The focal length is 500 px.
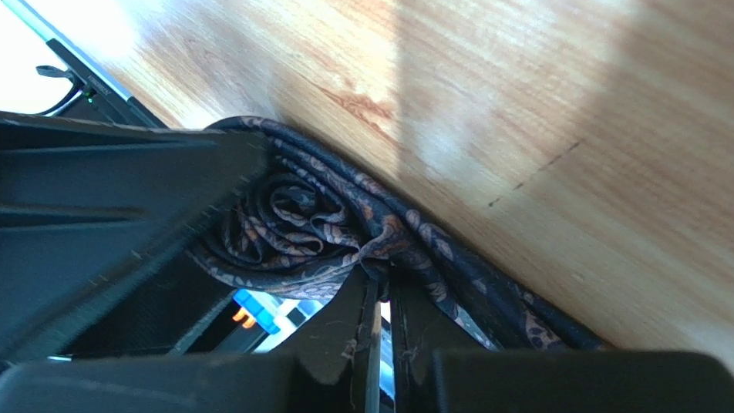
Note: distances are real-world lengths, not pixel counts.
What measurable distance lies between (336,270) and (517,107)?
0.084 m

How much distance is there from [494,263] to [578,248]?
3.1 cm

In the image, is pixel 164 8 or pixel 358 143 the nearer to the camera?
pixel 358 143

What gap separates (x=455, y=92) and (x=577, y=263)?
0.118 feet

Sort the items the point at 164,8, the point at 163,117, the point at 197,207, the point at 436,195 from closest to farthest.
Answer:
the point at 436,195 → the point at 197,207 → the point at 164,8 → the point at 163,117

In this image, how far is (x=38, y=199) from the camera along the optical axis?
128mm

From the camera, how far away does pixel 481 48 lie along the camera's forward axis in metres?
0.061

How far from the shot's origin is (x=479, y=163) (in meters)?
0.082

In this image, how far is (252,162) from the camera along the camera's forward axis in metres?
0.136

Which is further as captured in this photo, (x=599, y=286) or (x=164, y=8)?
(x=164, y=8)

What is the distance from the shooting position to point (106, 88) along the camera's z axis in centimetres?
45.6

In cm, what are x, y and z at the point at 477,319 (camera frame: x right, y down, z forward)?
(2.6, 2.6, 11.3)

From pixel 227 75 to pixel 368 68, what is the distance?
0.083 m

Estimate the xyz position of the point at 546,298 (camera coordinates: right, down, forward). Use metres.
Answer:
(0.037, 0.019, 0.101)

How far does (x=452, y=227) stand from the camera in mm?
111

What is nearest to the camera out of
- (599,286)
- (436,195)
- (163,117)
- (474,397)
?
(474,397)

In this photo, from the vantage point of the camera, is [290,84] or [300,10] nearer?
[300,10]

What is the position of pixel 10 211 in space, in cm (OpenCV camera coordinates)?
(-8.4, 0.1, 12.1)

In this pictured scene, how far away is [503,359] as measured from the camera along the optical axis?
0.033 m

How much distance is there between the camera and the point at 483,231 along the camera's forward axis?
100 millimetres

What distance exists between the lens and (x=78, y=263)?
0.398 ft

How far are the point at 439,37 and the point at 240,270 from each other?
0.353 feet
